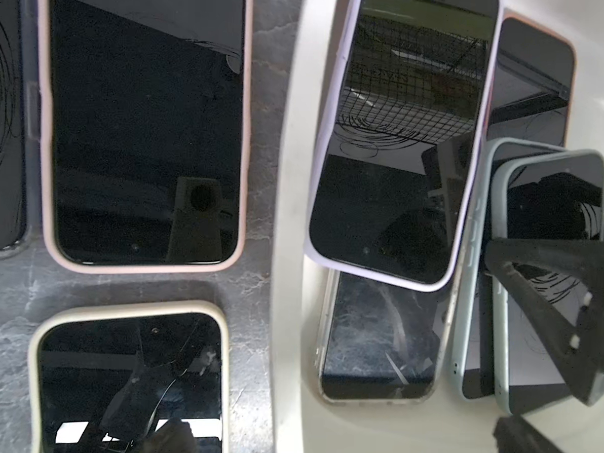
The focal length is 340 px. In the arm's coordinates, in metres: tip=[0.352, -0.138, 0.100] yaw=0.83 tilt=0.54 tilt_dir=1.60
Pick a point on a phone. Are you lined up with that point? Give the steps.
Phone: at (144, 64)
Spot straight below the gripper: (273, 322)
Offset right in the image ≈ -0.052 m
Offset up in the image ≈ 0.112 m
Image right, in the arm's axes = (cos(yaw), sin(yaw)) = (cos(0.83), sin(0.83)) = (0.675, 0.738)
Image up, in the arm's axes = (-sin(yaw), cos(yaw)) = (-0.738, 0.675)
Move = offset right × image right + offset up × image up = -0.052 × (0.675, 0.738) + 0.112 × (-0.738, 0.675) = (-0.118, 0.037) m
Target = tip + move = (0.352, -0.138) + (-0.118, 0.037) = (0.234, -0.101) m
Distance to move = √((-0.118)² + 0.037²) = 0.124 m
Lined up (within 0.02 m)? 0.124 ≥ 0.02, so no
